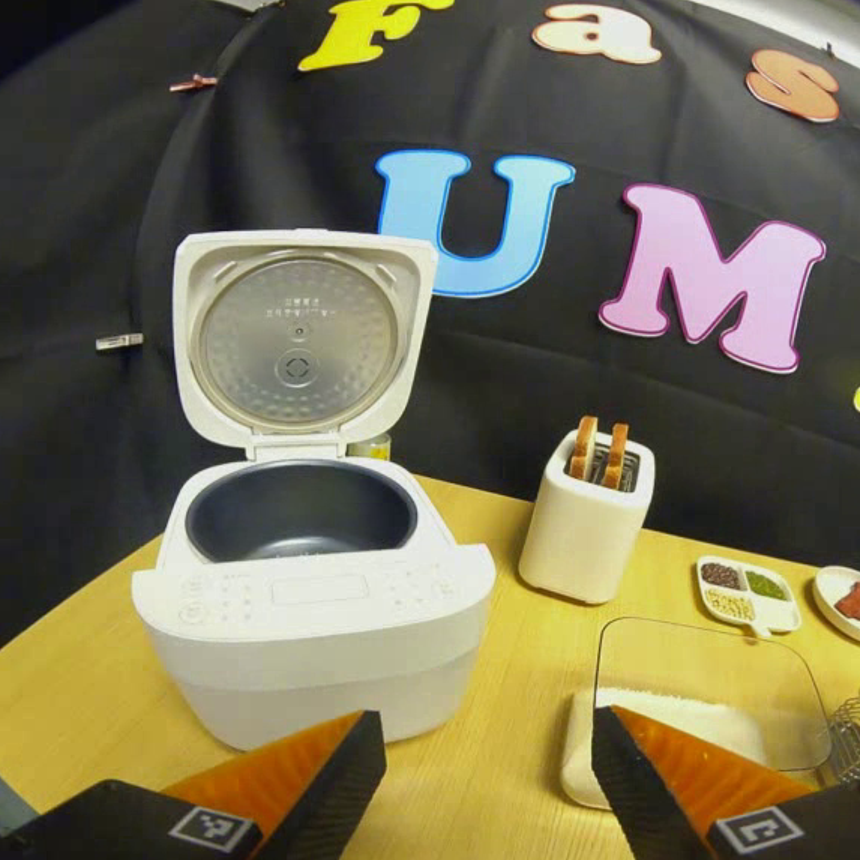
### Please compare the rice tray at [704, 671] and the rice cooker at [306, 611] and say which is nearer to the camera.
rice cooker

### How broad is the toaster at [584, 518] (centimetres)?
12.4

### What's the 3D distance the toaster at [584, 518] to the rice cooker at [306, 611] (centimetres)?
34.2

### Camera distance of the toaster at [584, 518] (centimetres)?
50.8

